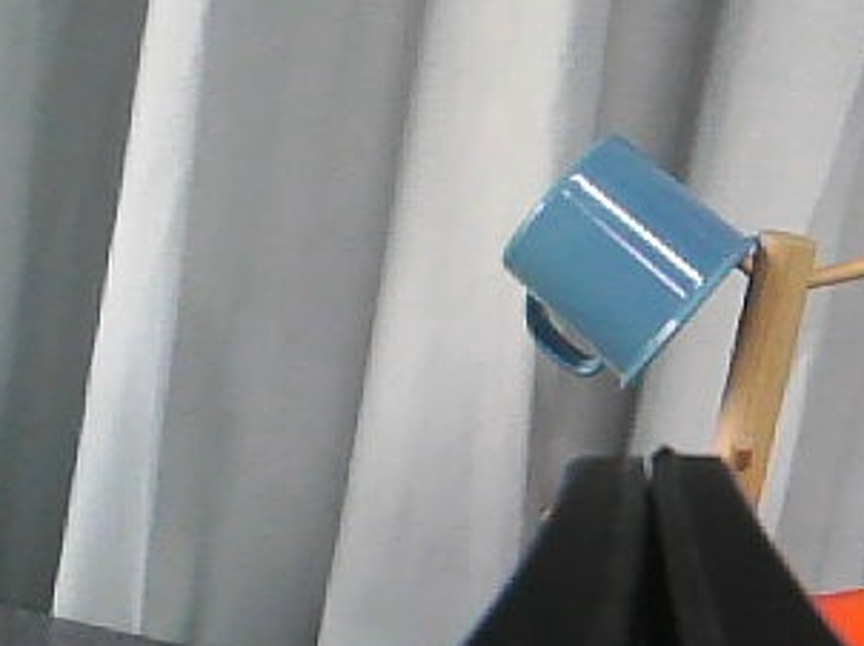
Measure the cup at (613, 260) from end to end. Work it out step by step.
True size ≈ 6.8 cm
Opposite edges: (543, 196), (682, 324)
Size in the image = √((682 - 543)² + (324 - 196)²) = 189 px
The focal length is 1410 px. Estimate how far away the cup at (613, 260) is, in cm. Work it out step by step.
Depth = focal length × true size / size in the image = 1410 × 6.8 / 189 = 50.7 cm
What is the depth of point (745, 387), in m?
0.490
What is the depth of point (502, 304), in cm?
65.9
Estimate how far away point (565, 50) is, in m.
0.628
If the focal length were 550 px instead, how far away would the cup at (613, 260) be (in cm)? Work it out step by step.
Depth = focal length × true size / size in the image = 550 × 6.8 / 189 = 19.8 cm
